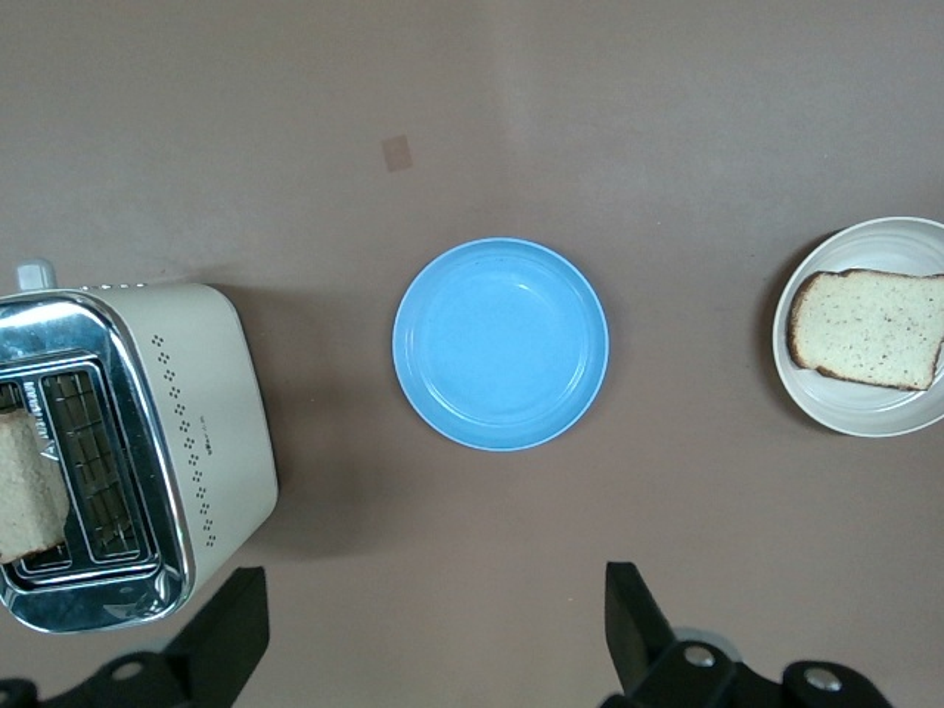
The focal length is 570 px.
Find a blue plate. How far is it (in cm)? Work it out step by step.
Position in the image: (499, 328)
Edges: (424, 268), (576, 419)
Size in the image = √((576 - 424)² + (419 - 268)²) = 214 px
Real size ≈ 20.0 cm
Distance = focal length × real size / size in the image = 570 × 20.0 / 214 = 53.3 cm
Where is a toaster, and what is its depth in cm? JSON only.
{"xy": [133, 376], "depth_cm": 38.7}
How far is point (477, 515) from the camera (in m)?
0.58
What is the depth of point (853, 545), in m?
0.56
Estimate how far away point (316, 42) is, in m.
0.51
